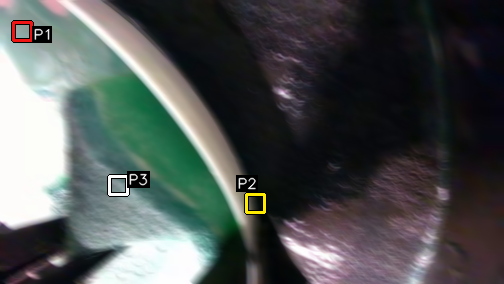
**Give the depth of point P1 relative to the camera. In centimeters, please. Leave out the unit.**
9.4

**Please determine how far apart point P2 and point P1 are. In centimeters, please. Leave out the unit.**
10.8

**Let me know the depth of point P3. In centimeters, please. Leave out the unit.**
8.0

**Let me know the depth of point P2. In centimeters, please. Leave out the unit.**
9.6

